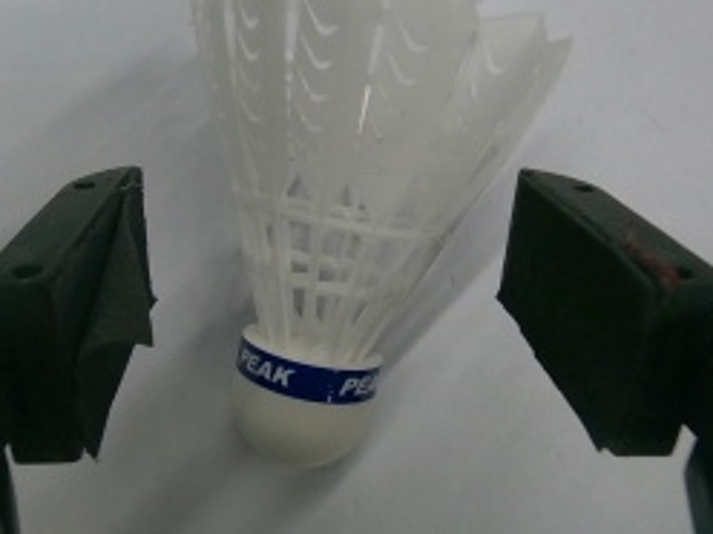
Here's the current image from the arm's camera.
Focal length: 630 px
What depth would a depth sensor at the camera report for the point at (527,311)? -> 10.7 cm
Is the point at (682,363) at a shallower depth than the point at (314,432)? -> yes
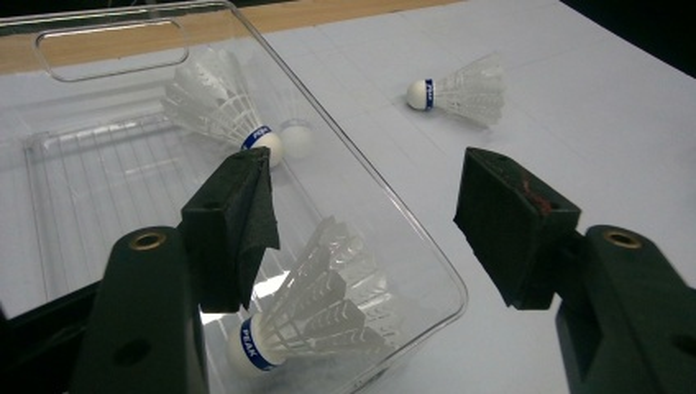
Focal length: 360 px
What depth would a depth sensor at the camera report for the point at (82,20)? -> 21.4 cm
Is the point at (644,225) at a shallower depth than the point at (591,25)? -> yes
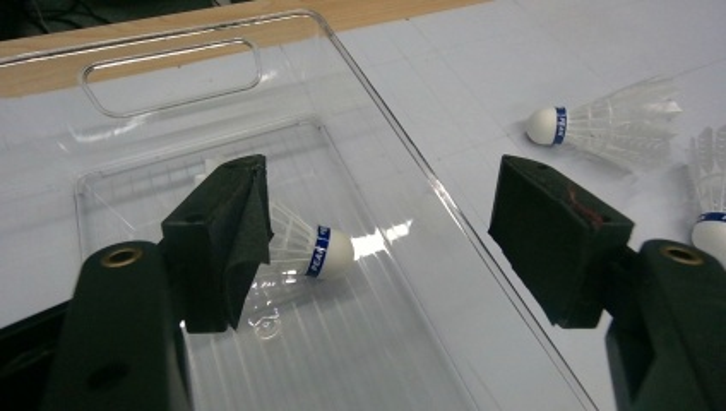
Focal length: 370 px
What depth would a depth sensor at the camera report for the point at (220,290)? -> 7.8 cm
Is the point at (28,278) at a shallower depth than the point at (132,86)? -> yes
